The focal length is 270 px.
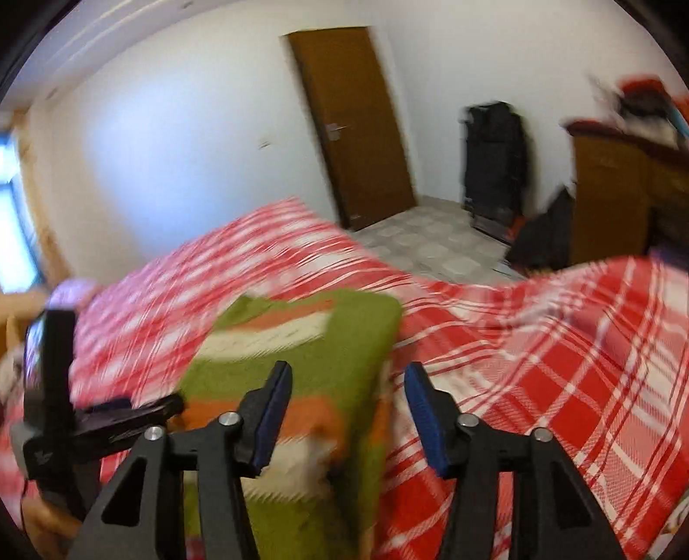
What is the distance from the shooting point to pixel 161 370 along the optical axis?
1.059 ft

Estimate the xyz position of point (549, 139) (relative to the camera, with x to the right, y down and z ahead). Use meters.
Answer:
(1.182, -0.850, 1.049)

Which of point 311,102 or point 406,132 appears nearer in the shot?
point 311,102

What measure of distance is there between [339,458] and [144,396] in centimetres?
32.4

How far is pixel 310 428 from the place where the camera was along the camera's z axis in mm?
146

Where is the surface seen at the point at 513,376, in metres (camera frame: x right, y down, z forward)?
(0.129, 0.071, 0.164)

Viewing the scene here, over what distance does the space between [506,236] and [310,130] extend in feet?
6.00

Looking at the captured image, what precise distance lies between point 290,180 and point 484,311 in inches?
87.78

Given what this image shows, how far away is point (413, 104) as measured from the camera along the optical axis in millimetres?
2085

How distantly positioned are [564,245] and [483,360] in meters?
1.11

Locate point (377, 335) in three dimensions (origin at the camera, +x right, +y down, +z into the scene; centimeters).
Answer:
(2.6, 4.3, 20.4)

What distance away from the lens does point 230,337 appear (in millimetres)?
266

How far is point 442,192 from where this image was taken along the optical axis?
235.2 cm

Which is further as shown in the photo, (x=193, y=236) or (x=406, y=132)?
(x=406, y=132)

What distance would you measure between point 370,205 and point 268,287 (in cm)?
217.8

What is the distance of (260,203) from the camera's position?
87.06 inches

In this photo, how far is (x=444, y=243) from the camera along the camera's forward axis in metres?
1.80

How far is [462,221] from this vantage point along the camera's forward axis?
205.1cm

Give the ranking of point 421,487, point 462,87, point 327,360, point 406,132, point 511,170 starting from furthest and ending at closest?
point 406,132, point 462,87, point 511,170, point 327,360, point 421,487

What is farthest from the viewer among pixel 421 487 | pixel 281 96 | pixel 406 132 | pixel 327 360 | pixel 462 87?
pixel 406 132

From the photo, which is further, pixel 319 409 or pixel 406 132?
pixel 406 132

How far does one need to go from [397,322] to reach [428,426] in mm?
140

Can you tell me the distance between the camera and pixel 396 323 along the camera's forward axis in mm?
217
